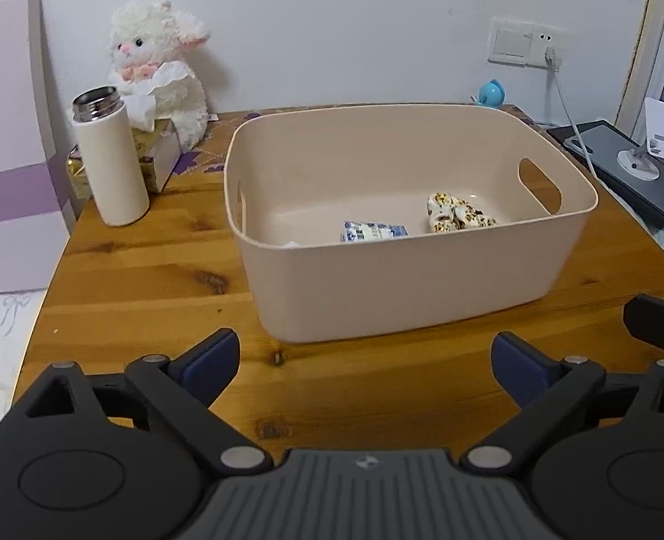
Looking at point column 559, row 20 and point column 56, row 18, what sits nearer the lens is point column 56, row 18.
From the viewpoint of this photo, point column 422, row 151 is 0.440 m away.
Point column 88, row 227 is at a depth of 0.452 m.
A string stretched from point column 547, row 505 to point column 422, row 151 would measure 0.431 m.
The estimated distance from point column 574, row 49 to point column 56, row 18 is 0.967 m.
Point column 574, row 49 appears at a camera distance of 0.661 m.
